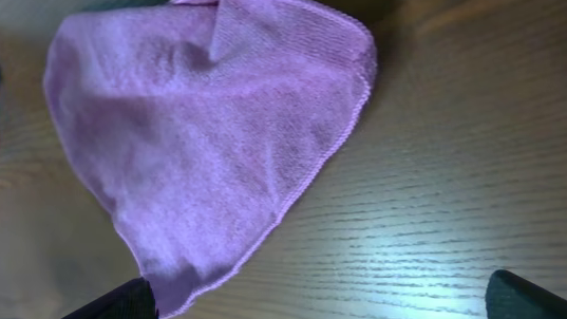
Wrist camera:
**Determine whether the purple terry cloth near column 208, row 86 is positioned to the right of the gripper in the frame.**
No

**I'd like the distance from the camera to the purple terry cloth near column 208, row 86. In cm, please.**
Estimated at 22.8 cm.

